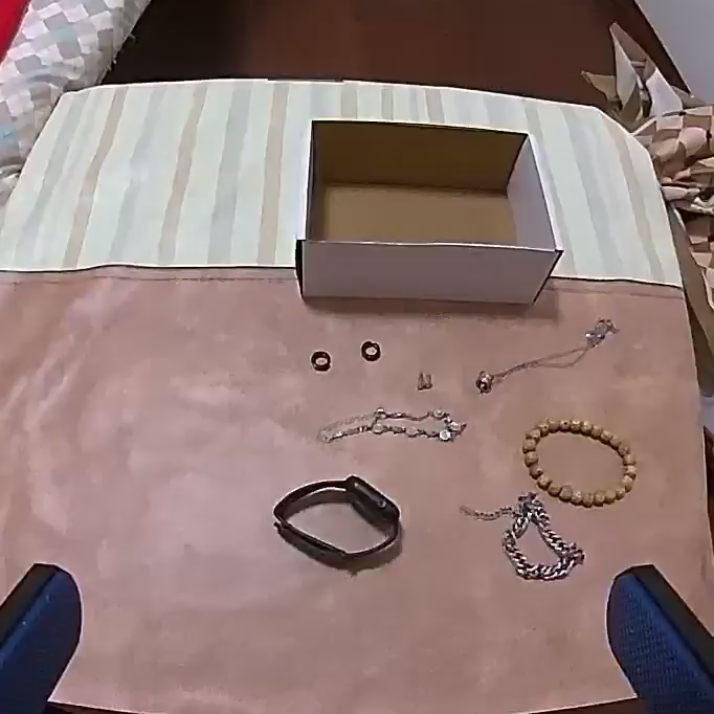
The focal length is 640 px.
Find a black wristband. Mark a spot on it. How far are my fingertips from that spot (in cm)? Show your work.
Where the fingertips would meet: at (338, 548), depth ~ 13.1 cm
Black wristband: at (361, 495), depth ~ 38.6 cm
Forward = object depth - fingertip depth = 38.6 - 13.1 = 25.5 cm
Right of the fingertips ~ 1.4 cm
Down from the fingertips ~ 3.5 cm
Distance = sqrt(forward**2 + right**2 + down**2) = sqrt(25.5**2 + 1.4**2 + 3.5**2) = 25.8 cm
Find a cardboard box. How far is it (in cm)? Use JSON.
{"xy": [414, 212], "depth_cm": 50.6}
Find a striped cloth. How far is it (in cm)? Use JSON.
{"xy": [146, 174], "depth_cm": 51.7}
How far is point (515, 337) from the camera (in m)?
0.463
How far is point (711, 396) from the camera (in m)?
0.820
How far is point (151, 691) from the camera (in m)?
0.347
